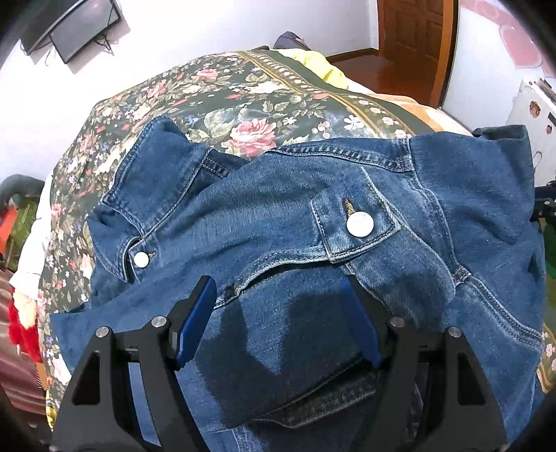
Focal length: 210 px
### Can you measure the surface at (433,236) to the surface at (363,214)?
About 4.9 centimetres apart.

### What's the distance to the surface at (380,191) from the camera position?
Maybe 13.7 centimetres.

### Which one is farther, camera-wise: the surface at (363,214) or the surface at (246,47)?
That's the surface at (246,47).

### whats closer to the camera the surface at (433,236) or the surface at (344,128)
Pretty sure it's the surface at (433,236).

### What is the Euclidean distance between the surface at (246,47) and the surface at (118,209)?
Just about 144.5 centimetres.

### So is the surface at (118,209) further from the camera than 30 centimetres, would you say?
no

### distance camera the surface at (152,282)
17.6 centimetres, roughly.

